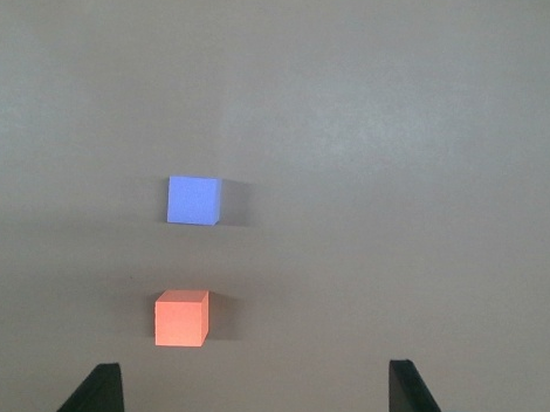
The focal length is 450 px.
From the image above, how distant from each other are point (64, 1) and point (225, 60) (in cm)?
23.4

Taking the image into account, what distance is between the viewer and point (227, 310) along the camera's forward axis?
0.663 m

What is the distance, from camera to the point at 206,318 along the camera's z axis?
642mm

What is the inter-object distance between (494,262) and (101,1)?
66.5 cm

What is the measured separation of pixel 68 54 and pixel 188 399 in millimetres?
527

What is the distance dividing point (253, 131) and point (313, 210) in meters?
0.139

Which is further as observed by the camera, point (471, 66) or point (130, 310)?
point (130, 310)

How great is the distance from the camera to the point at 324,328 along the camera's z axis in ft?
2.171

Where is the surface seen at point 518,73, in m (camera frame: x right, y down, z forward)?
(0.340, -0.185, 0.617)

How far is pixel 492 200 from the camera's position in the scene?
2.087 ft

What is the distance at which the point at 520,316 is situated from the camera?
0.652 metres

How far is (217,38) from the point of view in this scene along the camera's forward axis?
2.046ft

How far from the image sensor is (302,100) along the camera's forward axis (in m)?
0.629

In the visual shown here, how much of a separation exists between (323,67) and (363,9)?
3.72 inches

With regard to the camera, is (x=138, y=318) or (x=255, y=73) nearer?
(x=255, y=73)

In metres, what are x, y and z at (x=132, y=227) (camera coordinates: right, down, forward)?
(-0.203, 0.031, 0.654)

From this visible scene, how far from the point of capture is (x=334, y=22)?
0.617m

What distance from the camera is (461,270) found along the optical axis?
0.648 meters

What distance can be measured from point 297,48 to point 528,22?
32.0cm

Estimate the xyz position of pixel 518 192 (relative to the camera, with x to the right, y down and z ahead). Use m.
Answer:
(0.348, -0.019, 0.634)

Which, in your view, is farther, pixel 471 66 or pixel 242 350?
pixel 242 350
